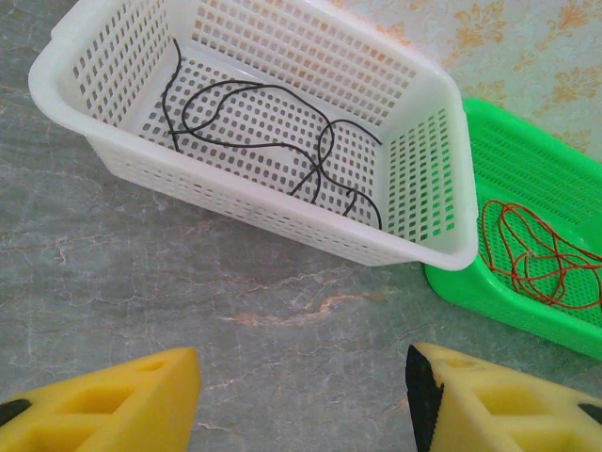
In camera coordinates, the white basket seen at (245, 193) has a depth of 24.5 cm.
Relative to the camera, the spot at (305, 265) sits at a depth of 36.0 cm.
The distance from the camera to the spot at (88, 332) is 26.4 cm.
